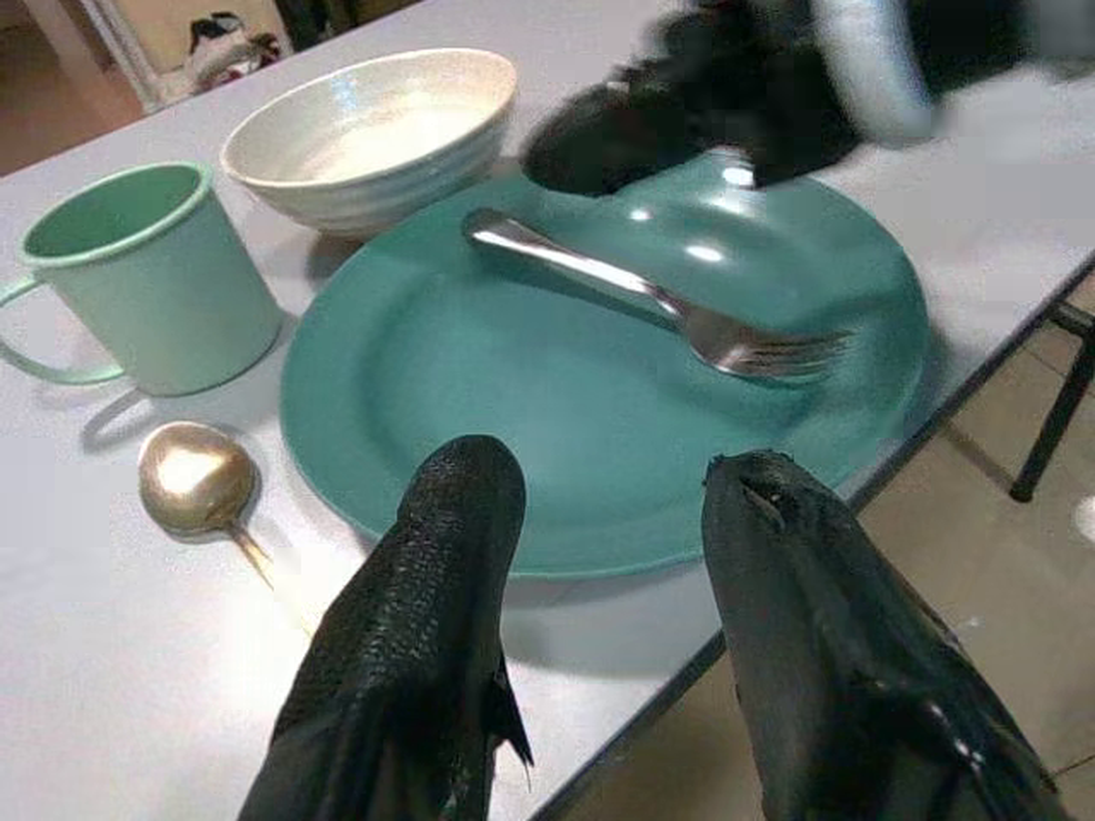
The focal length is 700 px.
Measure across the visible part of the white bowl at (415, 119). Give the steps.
Physical size ≈ 14.3 cm
Edges: (260, 197), (513, 71)
Size in the image = √((513 - 260)² + (197 - 71)²) = 283 px
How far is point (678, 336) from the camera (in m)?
0.271
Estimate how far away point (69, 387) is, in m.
0.337
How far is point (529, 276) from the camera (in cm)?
31.2
